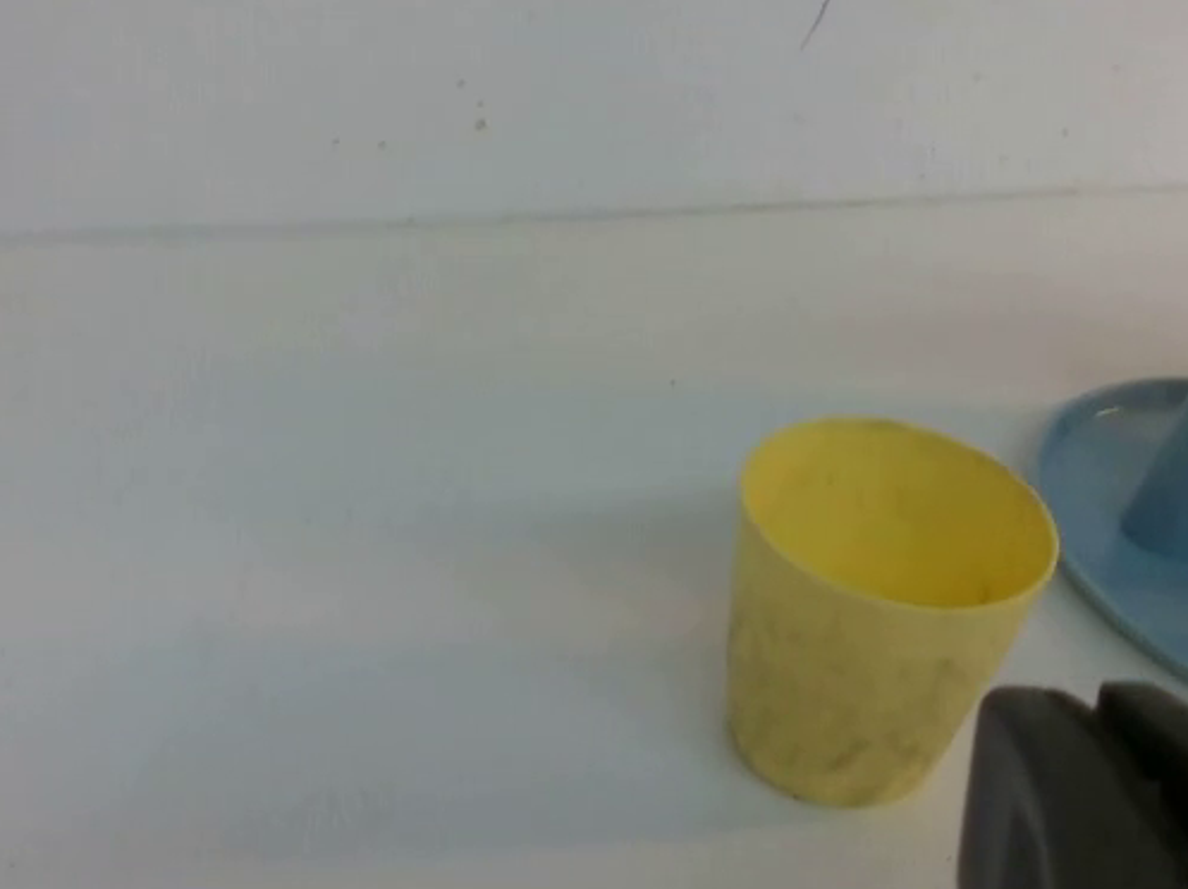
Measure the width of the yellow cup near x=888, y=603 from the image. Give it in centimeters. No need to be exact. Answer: roughly 7 centimeters
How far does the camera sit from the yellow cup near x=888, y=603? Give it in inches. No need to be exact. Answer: roughly 13 inches
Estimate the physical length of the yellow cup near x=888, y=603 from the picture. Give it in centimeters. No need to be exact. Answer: roughly 10 centimeters
